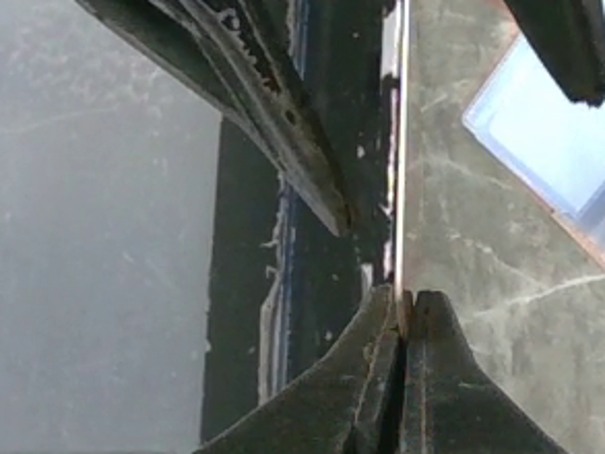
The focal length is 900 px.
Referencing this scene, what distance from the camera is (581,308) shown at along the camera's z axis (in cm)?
28.9

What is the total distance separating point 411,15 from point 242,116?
0.736 feet

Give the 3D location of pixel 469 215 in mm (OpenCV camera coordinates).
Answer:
(63, -4, 331)

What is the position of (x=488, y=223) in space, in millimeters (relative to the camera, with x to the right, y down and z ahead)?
(69, -1, 325)

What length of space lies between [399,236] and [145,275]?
0.601 ft

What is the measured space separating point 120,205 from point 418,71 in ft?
0.73

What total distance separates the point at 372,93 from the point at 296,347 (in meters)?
0.11

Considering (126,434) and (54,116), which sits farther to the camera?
(54,116)

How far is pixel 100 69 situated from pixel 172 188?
127 mm

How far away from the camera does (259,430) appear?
90mm

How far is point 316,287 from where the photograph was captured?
38.9 centimetres

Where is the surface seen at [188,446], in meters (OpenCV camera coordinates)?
(-0.051, 0.103, 0.438)

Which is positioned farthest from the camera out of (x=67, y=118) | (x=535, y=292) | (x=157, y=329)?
(x=67, y=118)

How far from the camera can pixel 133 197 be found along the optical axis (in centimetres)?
51.2

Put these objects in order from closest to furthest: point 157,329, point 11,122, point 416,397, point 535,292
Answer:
point 416,397, point 535,292, point 157,329, point 11,122

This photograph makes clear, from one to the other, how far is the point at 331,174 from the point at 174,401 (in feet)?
1.05

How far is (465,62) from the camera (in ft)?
1.13

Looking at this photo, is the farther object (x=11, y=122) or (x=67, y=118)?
(x=11, y=122)

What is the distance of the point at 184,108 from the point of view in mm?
486

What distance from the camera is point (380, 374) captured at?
0.10 meters

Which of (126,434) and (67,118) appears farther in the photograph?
(67,118)

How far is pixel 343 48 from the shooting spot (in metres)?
0.40

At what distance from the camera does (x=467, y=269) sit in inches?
12.94
